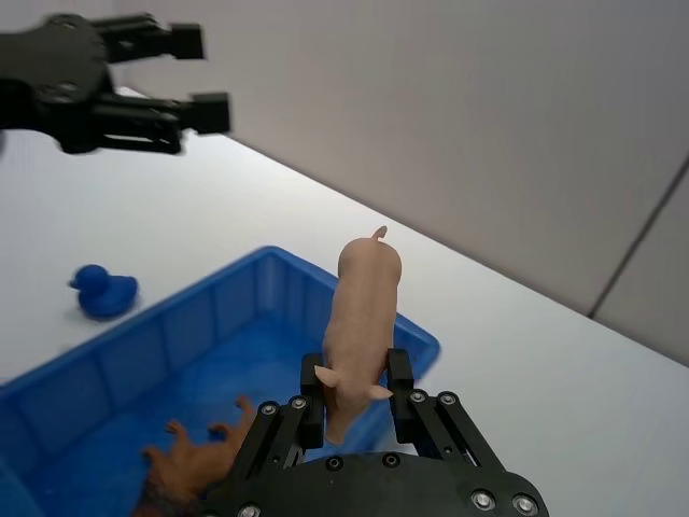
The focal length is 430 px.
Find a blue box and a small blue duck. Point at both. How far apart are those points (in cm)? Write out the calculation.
Blue box: at (259, 260), depth ≈ 36.6 cm
Small blue duck: at (103, 292), depth ≈ 37.5 cm
Gap in the image plane ≈ 14.4 cm
Depth gap = 37.5 − 36.6 = 0.9 cm
Total distance = √(gap in the image plane² + depth gap²) = √(14.4² + 0.9²) = 14.4 cm
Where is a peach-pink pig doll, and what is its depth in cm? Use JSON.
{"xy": [363, 312], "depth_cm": 17.3}
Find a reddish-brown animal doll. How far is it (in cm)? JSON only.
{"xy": [199, 458], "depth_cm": 25.1}
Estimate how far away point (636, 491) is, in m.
0.32
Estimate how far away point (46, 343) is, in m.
0.36
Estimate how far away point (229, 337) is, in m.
0.37
